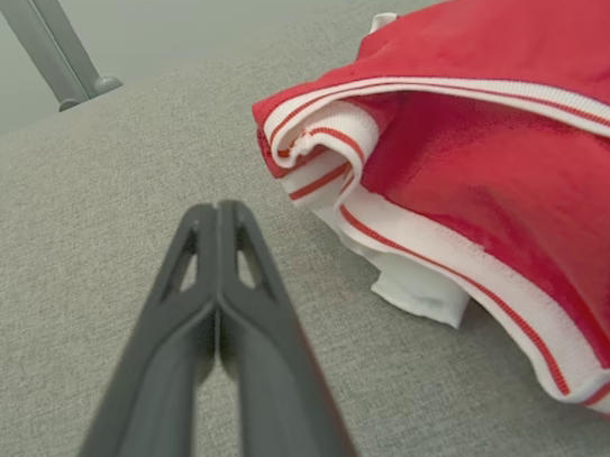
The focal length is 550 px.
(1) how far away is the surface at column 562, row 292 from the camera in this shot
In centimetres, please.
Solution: 18.7
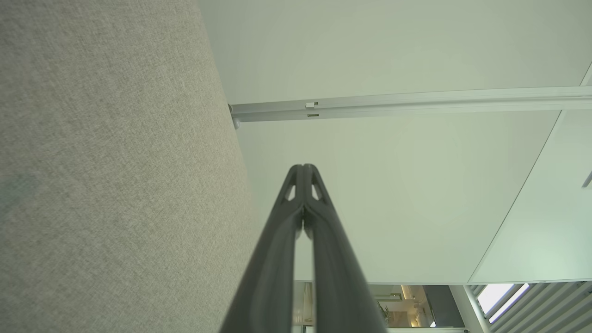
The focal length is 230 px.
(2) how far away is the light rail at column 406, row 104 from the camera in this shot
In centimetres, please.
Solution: 62.7
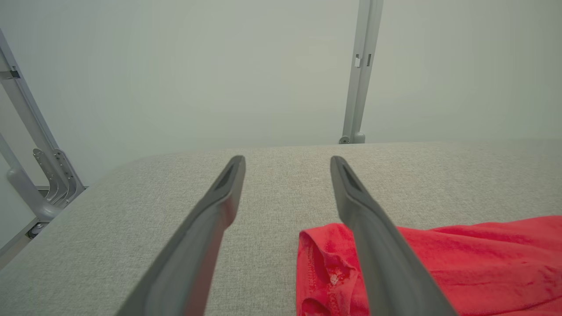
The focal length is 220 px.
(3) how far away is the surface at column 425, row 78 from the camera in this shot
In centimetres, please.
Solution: 66.7
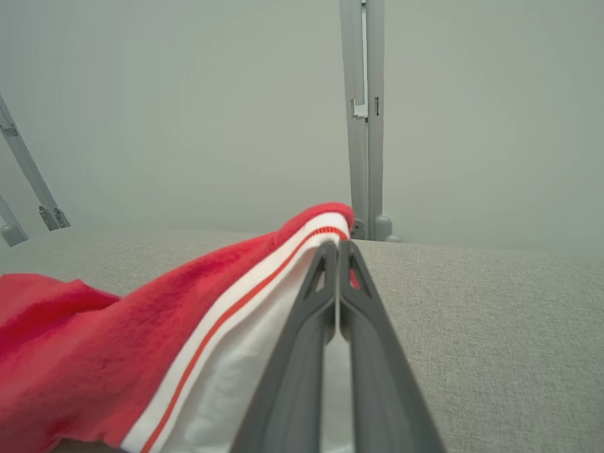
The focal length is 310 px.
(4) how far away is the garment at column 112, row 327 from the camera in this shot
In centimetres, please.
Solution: 22.4
